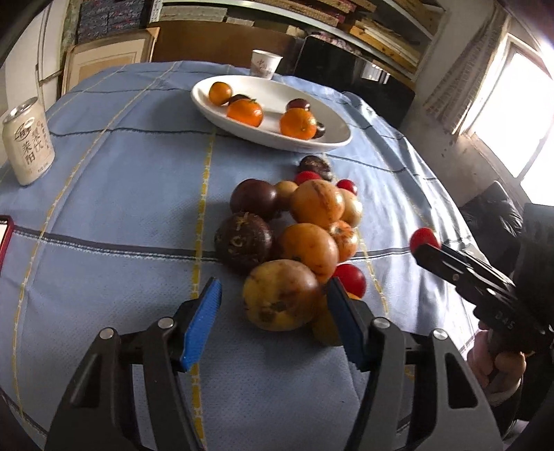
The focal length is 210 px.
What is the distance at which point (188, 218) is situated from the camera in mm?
163

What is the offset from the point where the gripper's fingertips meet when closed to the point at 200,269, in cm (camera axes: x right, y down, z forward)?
(-5.1, -0.7, 1.1)

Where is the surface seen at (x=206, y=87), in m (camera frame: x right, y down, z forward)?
(-0.109, -0.226, 0.275)

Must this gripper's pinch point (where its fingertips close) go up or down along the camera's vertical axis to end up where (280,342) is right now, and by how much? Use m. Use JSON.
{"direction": "down", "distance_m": 0.039}

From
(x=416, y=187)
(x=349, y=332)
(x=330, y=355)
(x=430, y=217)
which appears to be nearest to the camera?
(x=349, y=332)

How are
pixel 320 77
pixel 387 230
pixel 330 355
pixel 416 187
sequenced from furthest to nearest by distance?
pixel 320 77, pixel 416 187, pixel 387 230, pixel 330 355

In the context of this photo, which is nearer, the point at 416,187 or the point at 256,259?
the point at 256,259

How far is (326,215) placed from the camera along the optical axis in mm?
152

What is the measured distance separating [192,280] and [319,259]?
86 mm

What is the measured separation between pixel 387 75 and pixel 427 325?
5.238 ft

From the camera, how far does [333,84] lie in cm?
109.8

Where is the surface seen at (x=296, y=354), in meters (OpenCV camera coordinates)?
(0.015, 0.082, 0.122)

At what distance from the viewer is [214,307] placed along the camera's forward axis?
103 mm

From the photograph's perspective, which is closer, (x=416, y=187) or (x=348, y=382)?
(x=348, y=382)

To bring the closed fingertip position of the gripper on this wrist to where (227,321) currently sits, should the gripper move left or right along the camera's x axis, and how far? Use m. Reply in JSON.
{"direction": "left", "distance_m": 0.029}

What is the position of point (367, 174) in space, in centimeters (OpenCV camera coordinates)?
(14.5, -8.4, 30.2)

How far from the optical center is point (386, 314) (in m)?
0.160

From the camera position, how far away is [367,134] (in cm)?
42.9

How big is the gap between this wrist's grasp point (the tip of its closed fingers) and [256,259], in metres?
0.020

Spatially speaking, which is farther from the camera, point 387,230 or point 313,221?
point 387,230

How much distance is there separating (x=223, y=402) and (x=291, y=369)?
0.156 ft

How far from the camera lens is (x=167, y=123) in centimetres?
23.2

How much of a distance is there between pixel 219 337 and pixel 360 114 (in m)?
0.584

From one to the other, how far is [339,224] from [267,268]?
0.082 metres

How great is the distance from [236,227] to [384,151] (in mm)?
392

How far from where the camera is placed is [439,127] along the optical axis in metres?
1.069

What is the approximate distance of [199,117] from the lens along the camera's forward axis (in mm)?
258
